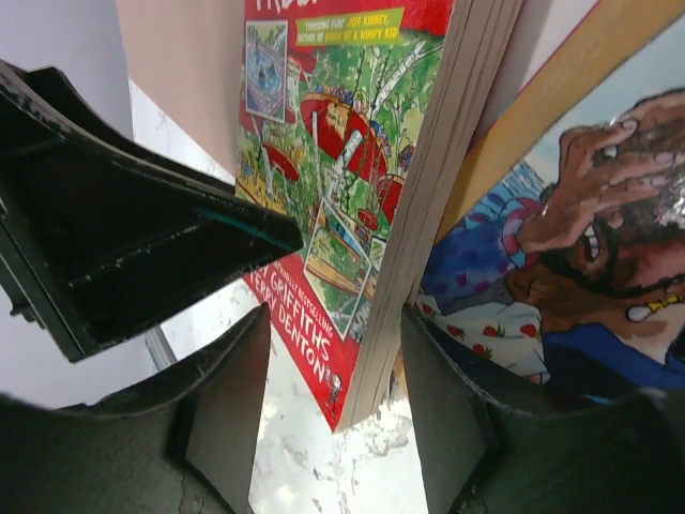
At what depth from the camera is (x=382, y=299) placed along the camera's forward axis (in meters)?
0.137

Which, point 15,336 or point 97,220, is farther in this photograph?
point 15,336

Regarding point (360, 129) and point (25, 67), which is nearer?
point (360, 129)

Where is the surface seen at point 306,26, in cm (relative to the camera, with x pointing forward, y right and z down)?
(14.4, -1.2, -8.0)

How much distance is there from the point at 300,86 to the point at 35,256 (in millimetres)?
102

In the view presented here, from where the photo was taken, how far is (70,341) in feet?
0.406

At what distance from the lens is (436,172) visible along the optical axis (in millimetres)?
116

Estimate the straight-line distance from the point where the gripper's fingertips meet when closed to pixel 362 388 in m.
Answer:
0.033

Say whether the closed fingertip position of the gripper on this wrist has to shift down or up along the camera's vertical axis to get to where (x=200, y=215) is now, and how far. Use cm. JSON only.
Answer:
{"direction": "up", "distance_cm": 3.5}

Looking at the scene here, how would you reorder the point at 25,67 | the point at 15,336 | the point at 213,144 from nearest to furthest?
the point at 213,144 → the point at 25,67 → the point at 15,336

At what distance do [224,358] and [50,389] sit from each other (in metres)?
0.717

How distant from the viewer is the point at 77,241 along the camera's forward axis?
5.11 inches

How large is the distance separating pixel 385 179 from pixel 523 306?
2.04 inches

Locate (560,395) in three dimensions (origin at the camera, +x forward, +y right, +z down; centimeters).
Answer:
(7.5, 4.0, 2.5)

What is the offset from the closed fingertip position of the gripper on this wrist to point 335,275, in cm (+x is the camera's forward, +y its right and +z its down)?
(0.5, 0.0, -1.4)

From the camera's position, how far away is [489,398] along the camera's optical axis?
71mm

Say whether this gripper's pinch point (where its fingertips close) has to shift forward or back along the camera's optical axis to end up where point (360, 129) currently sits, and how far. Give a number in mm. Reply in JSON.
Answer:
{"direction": "back", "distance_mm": 21}

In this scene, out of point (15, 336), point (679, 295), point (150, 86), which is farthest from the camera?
point (15, 336)

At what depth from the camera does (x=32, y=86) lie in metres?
0.187

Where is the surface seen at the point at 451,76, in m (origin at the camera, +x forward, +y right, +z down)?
(0.100, 0.027, -0.044)

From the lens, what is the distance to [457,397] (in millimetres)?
77

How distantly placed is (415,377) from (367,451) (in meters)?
0.106

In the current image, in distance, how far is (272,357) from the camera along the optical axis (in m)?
0.276

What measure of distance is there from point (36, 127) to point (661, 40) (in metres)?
0.149

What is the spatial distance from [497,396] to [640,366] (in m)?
0.043

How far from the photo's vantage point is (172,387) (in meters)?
0.081

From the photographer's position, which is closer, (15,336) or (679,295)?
(679,295)
